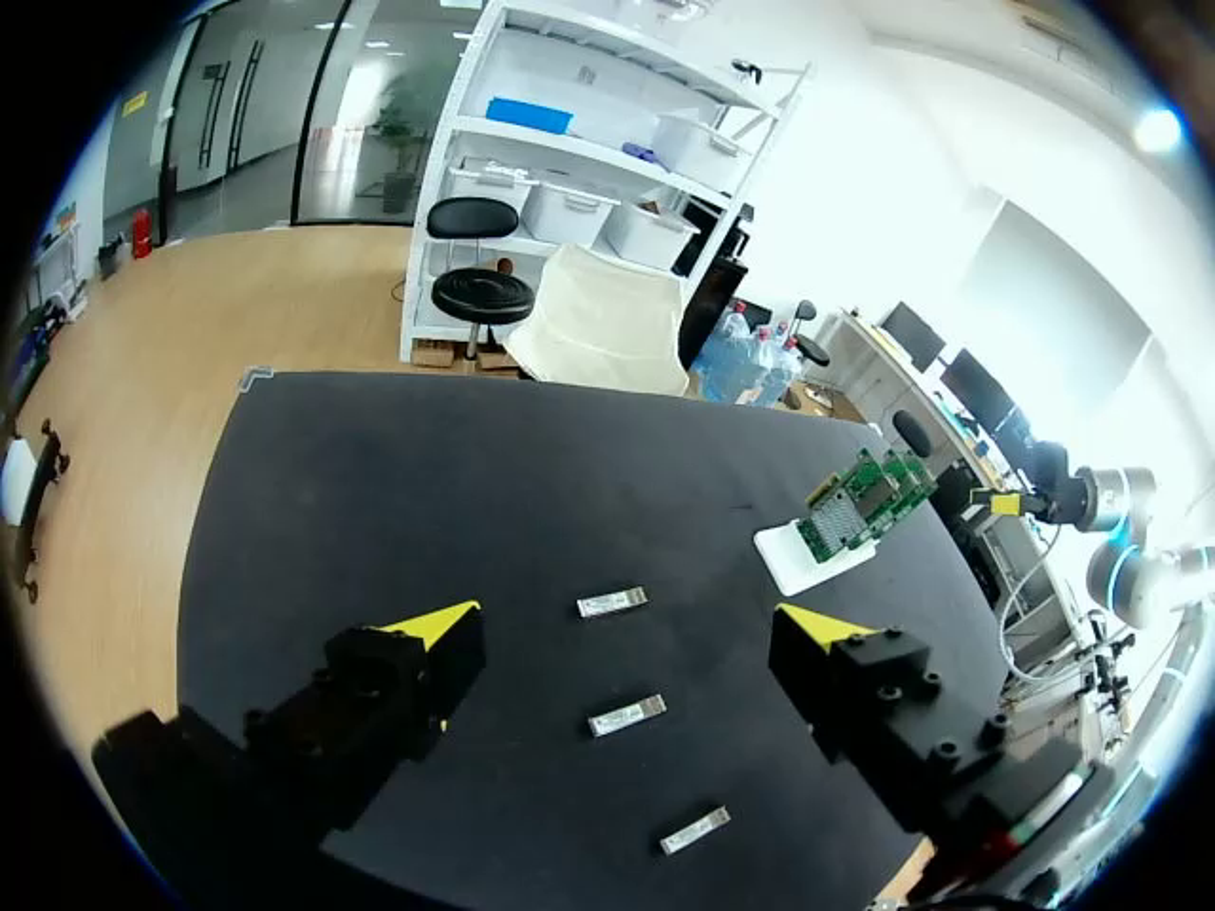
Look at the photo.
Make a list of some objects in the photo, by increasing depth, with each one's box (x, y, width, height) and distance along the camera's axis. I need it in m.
1. green circuit board: [797, 448, 139, 114], 0.339 m
2. white plastic stand: [754, 520, 123, 76], 0.405 m
3. white storage box: [448, 158, 89, 55], 0.957 m
4. black stool: [427, 197, 108, 164], 0.998 m
5. white storage shelf: [454, 116, 277, 93], 1.007 m
6. white storage box: [653, 114, 99, 78], 1.094 m
7. white storage box: [522, 173, 99, 72], 1.177 m
8. beige chair: [503, 245, 184, 152], 1.299 m
9. white storage box: [606, 203, 95, 68], 1.349 m
10. black stool: [892, 410, 42, 49], 1.868 m
11. plastic water bottle: [729, 326, 49, 78], 2.028 m
12. plastic water bottle: [756, 338, 45, 70], 2.034 m
13. plastic water bottle: [693, 302, 57, 98], 2.079 m
14. black stool: [792, 300, 38, 68], 2.336 m
15. black computer monitor: [881, 302, 64, 70], 2.653 m

